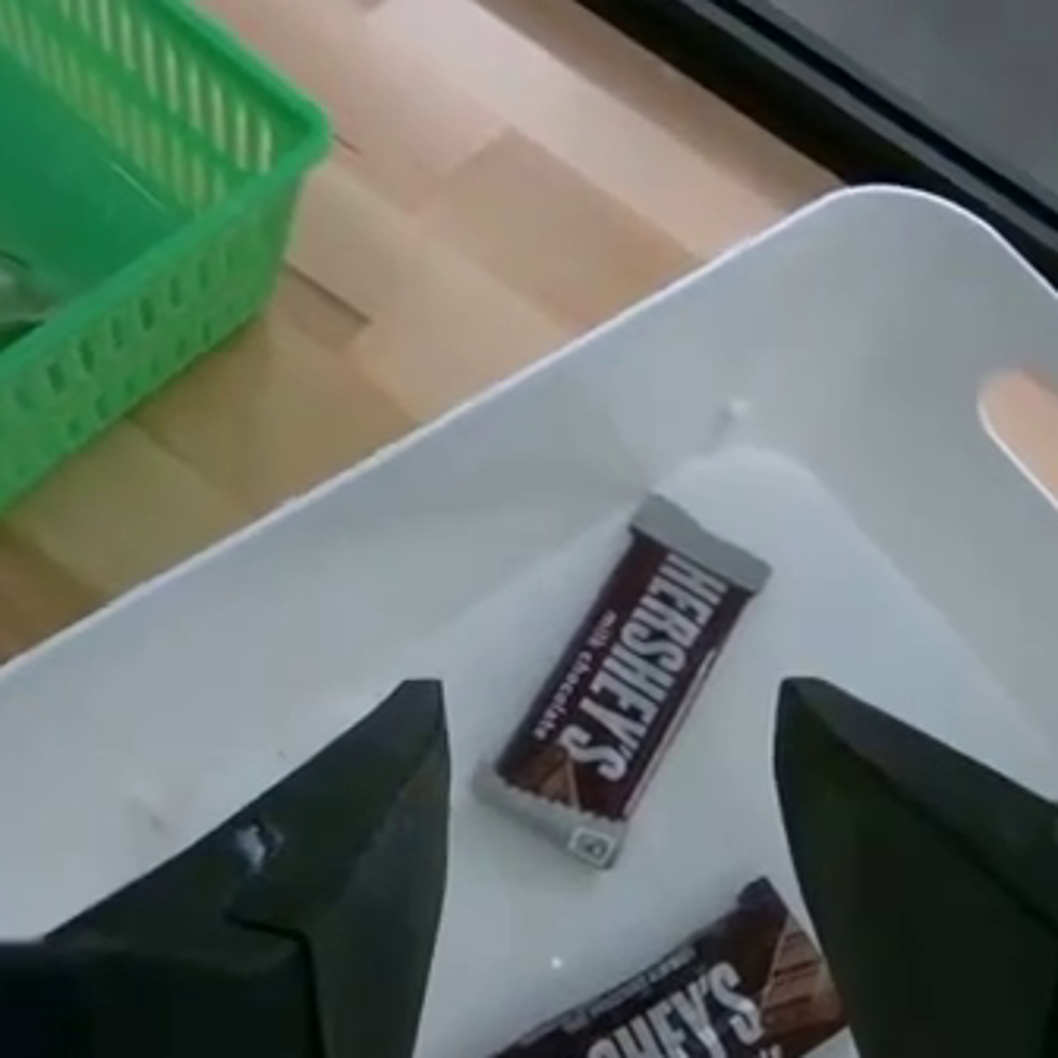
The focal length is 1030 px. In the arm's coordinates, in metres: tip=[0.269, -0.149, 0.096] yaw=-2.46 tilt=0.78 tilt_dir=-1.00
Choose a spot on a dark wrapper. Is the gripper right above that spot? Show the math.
Dark wrapper: pixel (571, 769)
Where the gripper would land: (544, 864)
Error right in the picture ≈ 0.005 m
Error up in the picture ≈ 0.017 m
Picture right, in the arm's axes = (cos(yaw), sin(yaw)) = (cos(-2.46), sin(-2.46)) = (-0.777, -0.630)
Picture up, in the arm's axes = (-sin(yaw), cos(yaw)) = (0.630, -0.777)
Move = error right × picture right + error up × picture up = 0.005 × (-0.777, -0.630) + 0.017 × (0.630, -0.777) = (0.007, -0.016) m
Target = tip + move = (0.269, -0.149) + (0.007, -0.016) = (0.276, -0.165) m
Distance to move = √(0.007² + (-0.016)²) = 0.017 m
Lined up (within 0.02 m)? 0.017 < 0.02, so yes
